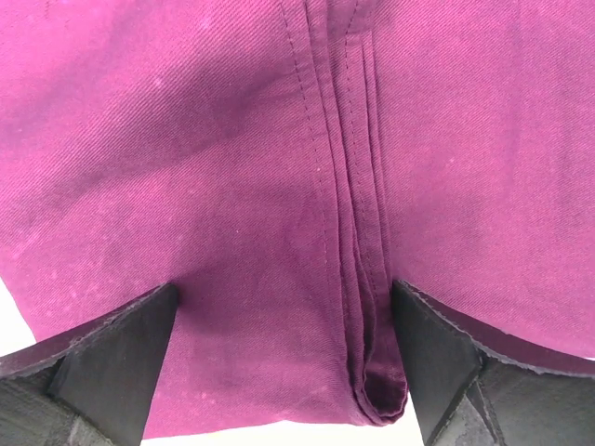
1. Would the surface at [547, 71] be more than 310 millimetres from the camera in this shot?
no
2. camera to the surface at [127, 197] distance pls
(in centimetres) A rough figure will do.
About 13 centimetres.
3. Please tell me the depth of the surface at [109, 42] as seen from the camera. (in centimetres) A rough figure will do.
Around 11 centimetres.
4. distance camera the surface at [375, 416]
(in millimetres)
About 151 millimetres.
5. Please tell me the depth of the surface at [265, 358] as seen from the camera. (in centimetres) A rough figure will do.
15 centimetres or so.
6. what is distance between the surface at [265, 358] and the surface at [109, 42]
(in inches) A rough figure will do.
Roughly 5 inches in a straight line.
